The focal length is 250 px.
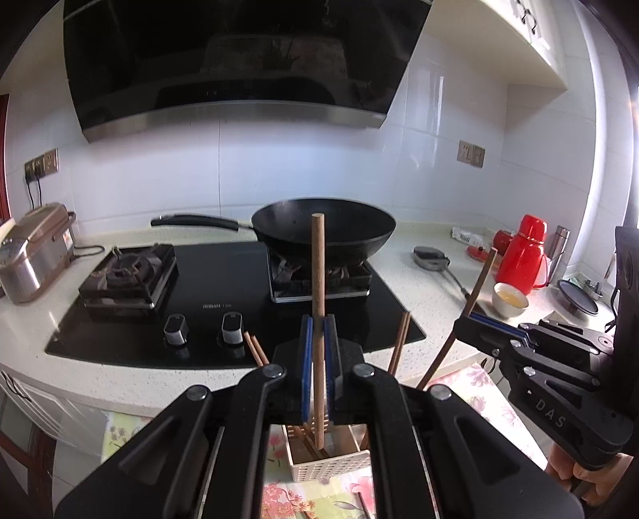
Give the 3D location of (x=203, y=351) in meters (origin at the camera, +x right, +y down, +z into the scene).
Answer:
(-0.189, 0.146, 0.355)

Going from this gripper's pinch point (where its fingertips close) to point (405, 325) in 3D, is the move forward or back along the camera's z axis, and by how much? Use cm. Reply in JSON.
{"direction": "forward", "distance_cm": 14.7}

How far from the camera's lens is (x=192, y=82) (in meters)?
0.412

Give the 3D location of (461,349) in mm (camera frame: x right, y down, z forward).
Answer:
(279, 168, 398)

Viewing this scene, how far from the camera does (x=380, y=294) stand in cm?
53.6

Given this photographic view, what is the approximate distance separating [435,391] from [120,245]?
36.21 inches

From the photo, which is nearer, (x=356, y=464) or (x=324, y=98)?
(x=356, y=464)

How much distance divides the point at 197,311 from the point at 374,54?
70.5 cm

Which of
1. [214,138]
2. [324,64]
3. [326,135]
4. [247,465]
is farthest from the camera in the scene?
[326,135]

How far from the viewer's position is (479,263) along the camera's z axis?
74.5cm

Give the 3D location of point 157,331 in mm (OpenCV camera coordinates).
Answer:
(-295, 127, 371)

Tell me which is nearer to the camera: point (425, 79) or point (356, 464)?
point (356, 464)

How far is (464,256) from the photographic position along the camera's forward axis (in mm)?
778

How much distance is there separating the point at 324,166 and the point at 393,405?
0.773 m

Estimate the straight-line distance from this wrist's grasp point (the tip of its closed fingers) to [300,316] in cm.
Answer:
33.7

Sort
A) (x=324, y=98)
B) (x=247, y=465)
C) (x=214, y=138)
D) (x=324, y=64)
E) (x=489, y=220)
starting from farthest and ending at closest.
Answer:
(x=489, y=220)
(x=214, y=138)
(x=324, y=98)
(x=324, y=64)
(x=247, y=465)

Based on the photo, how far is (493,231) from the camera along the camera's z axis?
100.3cm

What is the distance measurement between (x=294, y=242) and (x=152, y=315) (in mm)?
325

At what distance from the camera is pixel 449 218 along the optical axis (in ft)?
3.200

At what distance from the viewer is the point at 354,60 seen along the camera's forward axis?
43.9 centimetres

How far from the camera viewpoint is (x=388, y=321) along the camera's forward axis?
0.459m

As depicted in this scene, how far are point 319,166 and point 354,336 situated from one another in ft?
1.799

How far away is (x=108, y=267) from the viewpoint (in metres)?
0.425

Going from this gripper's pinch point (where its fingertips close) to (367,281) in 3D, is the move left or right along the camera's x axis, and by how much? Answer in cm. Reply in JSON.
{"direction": "right", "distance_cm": 10.4}

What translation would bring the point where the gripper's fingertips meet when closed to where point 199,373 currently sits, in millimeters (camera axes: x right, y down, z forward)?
(-182, 135, 188)

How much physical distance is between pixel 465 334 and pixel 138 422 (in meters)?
0.504

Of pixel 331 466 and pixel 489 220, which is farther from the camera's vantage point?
pixel 489 220
